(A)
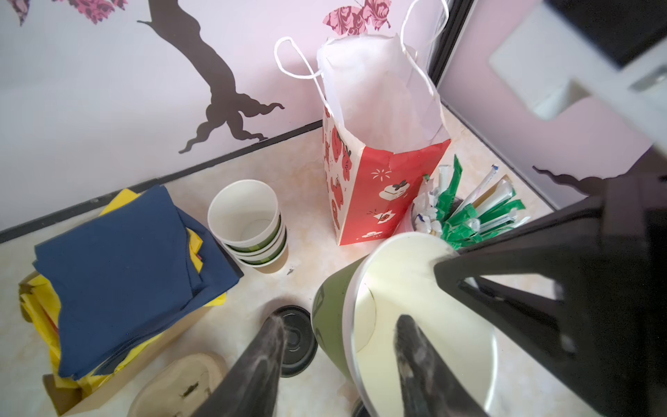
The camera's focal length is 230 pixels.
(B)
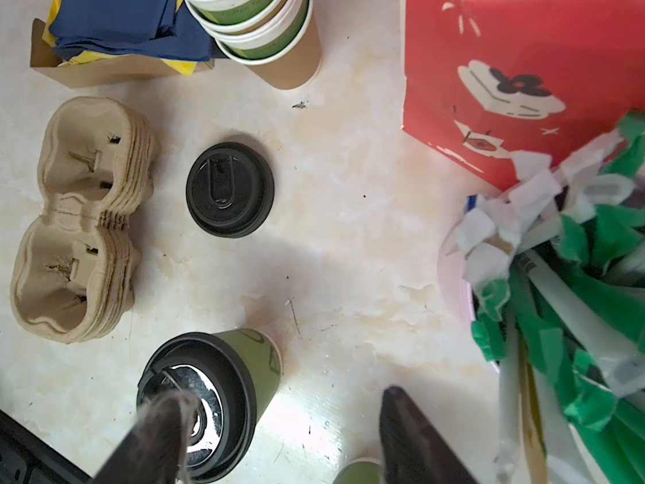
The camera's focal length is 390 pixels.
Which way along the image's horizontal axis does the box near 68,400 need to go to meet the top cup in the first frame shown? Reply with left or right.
right
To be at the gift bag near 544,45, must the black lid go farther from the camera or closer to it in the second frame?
closer
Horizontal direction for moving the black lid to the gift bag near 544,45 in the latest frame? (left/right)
right
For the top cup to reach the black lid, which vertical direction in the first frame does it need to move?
down
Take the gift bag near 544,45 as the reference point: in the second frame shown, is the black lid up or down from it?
down
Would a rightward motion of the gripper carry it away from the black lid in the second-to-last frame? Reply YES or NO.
YES
